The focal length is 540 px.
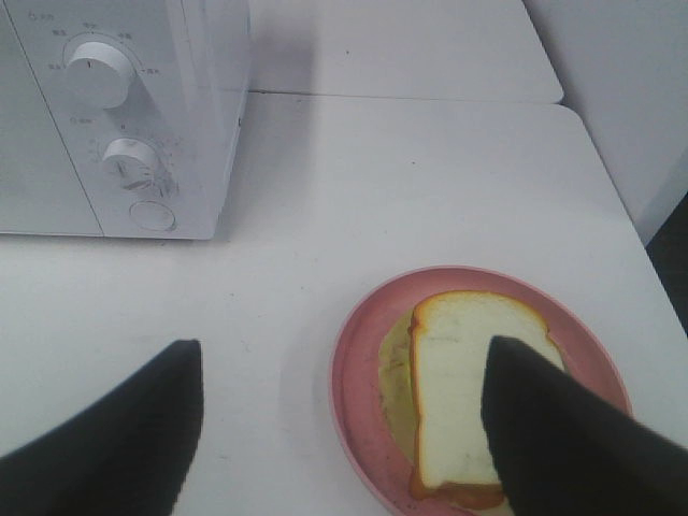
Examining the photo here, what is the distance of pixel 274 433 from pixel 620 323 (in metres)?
0.302

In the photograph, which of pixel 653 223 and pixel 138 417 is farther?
pixel 653 223

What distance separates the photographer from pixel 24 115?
0.372 m

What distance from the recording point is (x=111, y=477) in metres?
0.074

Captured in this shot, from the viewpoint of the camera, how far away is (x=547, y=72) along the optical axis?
713mm

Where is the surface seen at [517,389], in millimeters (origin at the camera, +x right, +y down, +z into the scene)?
(33, 29, 102)

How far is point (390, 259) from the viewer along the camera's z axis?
1.619 feet

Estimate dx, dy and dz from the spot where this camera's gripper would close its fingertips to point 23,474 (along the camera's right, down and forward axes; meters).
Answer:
(-0.040, -0.001, -0.052)

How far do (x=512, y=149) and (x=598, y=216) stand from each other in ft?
0.392

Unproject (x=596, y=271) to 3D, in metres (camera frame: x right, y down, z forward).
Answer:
(0.232, 0.032, 0.497)

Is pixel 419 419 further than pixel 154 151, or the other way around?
pixel 154 151

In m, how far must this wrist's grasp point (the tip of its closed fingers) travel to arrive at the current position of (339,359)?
0.283

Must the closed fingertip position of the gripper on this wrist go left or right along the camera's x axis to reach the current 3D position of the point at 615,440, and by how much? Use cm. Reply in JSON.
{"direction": "right", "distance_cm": 3.9}

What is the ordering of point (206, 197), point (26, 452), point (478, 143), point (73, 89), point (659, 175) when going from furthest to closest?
point (478, 143)
point (659, 175)
point (206, 197)
point (73, 89)
point (26, 452)

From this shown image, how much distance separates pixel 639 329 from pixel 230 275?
1.154 feet

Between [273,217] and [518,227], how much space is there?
9.44 inches

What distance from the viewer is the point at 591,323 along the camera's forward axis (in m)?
0.459

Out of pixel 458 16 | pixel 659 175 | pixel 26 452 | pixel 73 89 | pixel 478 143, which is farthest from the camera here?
pixel 458 16

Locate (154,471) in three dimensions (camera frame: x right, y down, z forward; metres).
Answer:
(-0.032, 0.040, 0.091)

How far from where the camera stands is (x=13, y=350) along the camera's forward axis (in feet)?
1.363

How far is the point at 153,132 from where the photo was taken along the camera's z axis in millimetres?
383

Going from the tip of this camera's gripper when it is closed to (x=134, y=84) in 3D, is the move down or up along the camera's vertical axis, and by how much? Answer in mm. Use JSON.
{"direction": "up", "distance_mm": 131}

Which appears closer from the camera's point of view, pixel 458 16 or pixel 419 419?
pixel 419 419

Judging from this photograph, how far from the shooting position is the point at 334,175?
564 mm

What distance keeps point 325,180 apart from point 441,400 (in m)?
0.281

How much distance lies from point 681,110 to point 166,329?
480mm

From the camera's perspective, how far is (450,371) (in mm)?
360
